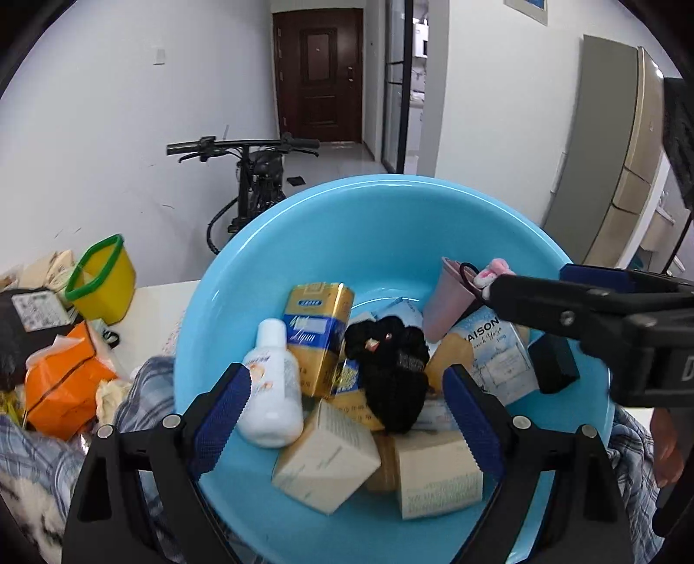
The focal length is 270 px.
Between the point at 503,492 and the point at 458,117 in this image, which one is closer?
the point at 503,492

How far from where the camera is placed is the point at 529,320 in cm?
7.8

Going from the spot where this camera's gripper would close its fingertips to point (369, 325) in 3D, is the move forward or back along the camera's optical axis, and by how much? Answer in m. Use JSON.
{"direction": "forward", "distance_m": 0.035}

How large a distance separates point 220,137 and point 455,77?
55.42 inches

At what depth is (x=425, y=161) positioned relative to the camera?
1.378 m

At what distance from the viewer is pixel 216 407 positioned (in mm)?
79

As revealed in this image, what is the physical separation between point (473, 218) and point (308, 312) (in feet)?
0.549

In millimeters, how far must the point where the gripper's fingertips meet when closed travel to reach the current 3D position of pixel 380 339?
42

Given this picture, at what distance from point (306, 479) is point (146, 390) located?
0.123 metres

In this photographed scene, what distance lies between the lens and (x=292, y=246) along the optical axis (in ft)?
0.686

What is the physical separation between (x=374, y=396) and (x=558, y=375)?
5.28 inches

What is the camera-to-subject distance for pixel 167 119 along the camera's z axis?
75.2 cm

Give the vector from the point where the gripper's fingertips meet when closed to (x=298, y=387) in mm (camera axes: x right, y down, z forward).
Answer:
(-29, 23, 24)

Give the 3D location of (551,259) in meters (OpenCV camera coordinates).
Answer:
(0.176, -0.029, 0.177)

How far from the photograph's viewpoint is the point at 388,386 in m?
0.150

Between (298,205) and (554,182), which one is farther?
(554,182)

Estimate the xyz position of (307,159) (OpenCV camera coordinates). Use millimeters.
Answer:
(-480, -1659, 2979)

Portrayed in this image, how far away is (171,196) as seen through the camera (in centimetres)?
90.1

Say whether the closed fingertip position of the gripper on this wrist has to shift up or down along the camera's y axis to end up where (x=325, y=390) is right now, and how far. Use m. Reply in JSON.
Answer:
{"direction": "down", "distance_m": 0.034}

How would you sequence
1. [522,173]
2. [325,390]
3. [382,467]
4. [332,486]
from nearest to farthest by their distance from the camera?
[332,486], [382,467], [325,390], [522,173]

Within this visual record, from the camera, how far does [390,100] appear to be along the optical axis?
7.031ft

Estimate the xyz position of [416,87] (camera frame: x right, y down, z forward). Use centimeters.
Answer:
(59.8, -176.6, 173.3)

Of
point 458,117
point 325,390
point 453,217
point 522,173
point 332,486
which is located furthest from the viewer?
point 522,173

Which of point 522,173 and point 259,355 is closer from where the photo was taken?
point 259,355

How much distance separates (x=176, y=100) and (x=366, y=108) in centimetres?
293.4

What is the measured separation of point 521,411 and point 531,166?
1707mm

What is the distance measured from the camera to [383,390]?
0.152m
